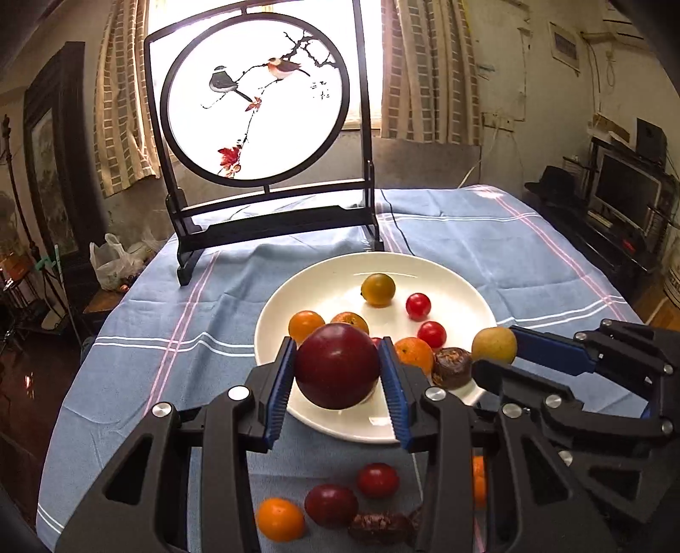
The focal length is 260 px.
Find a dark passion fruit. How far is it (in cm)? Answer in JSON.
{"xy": [451, 367], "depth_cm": 20.7}
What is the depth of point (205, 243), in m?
0.437
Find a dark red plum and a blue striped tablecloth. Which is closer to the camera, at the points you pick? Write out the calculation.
Dark red plum: pixel (338, 366), depth ≈ 10.1 cm
Blue striped tablecloth: pixel (149, 366), depth ≈ 25.3 cm
Comparison: 10.1 < 25.3
Closer to the camera: dark red plum
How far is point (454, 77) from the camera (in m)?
0.678
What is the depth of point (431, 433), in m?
0.063
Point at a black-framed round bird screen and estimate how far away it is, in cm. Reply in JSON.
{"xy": [255, 111], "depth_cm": 32.4}
